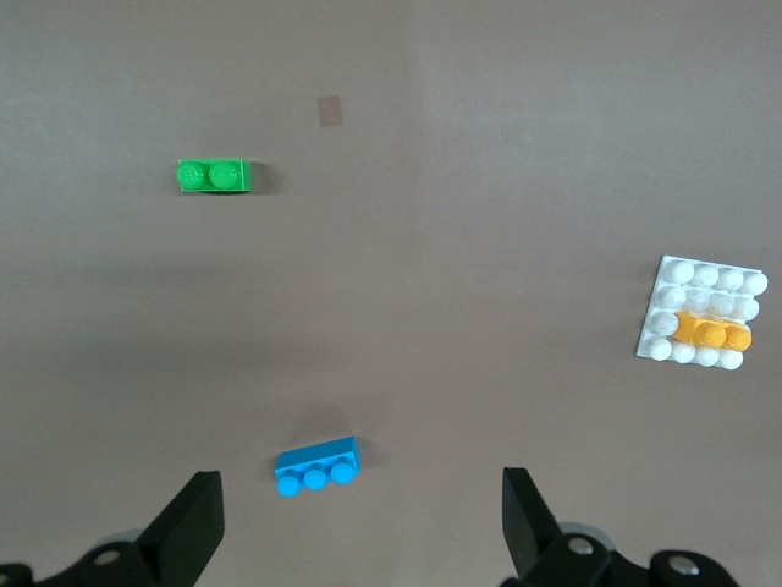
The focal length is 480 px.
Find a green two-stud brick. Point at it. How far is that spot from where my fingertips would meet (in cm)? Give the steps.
Where the fingertips would meet: pixel (365, 477), depth ≈ 16.4 cm
Green two-stud brick: pixel (226, 176), depth ≈ 45.7 cm
Ahead = object depth − fingertip depth = 45.7 − 16.4 = 29.3 cm
Right of the fingertips ≈ -15.2 cm
Down from the fingertips ≈ -18.0 cm
Straight-line distance = √(ahead² + right² + down²) = √(29.3² + (-15.2)² + (-18.0)²) = 37.6 cm
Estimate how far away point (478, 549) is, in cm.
63.8
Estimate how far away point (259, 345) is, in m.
0.55
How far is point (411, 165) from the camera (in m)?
0.52
